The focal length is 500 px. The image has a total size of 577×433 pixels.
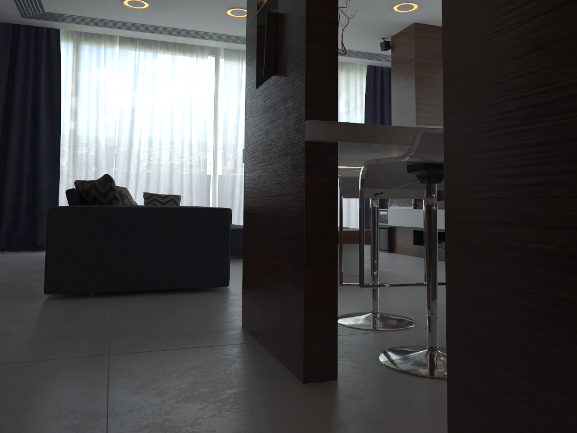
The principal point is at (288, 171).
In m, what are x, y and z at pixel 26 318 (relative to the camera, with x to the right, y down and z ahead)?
(-1.17, 0.65, 2.22)

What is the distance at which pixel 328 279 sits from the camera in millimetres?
1471

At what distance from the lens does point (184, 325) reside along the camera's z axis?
6.95ft

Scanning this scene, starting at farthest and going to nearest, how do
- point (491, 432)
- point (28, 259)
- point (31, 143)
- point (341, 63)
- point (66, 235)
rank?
1. point (341, 63)
2. point (31, 143)
3. point (28, 259)
4. point (66, 235)
5. point (491, 432)

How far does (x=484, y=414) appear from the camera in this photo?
74 cm

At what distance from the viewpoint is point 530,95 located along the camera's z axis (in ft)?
2.22

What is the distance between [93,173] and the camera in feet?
19.4

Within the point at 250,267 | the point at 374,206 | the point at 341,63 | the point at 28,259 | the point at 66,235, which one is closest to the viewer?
the point at 250,267

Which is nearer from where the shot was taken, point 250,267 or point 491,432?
point 491,432

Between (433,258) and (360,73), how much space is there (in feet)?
18.8

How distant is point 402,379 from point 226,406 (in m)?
0.54

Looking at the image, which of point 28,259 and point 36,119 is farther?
point 36,119

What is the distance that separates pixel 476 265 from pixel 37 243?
5763 mm

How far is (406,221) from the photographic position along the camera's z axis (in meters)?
5.39

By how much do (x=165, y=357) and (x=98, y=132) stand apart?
4.75 metres

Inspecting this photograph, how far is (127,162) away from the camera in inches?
236

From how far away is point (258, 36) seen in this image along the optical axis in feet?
6.66

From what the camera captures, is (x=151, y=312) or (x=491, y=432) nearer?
(x=491, y=432)

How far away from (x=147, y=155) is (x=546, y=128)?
583cm

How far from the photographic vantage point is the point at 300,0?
5.10 feet

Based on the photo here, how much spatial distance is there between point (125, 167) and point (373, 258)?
4.48 m

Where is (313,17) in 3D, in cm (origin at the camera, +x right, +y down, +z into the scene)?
(7, -47, 151)

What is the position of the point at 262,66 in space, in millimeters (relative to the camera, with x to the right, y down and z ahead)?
(-104, -429, 2029)
